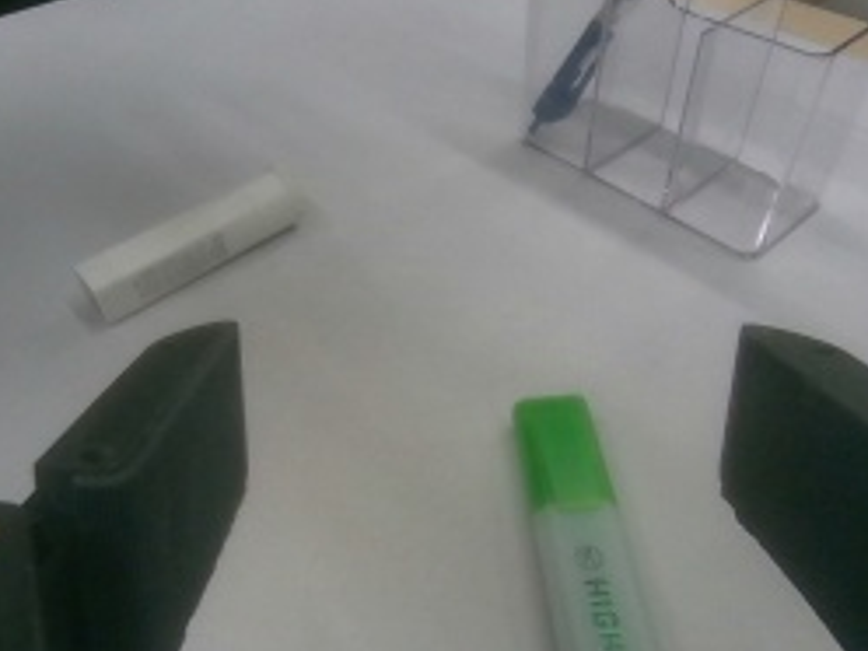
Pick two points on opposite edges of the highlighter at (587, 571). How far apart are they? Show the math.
Physical size: about 2.4 cm
Opposite edges: (542, 580), (632, 563)
Apparent size = sqrt((632 - 542)^2 + (580 - 563)^2) = 92 px
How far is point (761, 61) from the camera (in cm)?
25.1
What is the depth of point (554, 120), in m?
0.34
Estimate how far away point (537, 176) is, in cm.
34.5
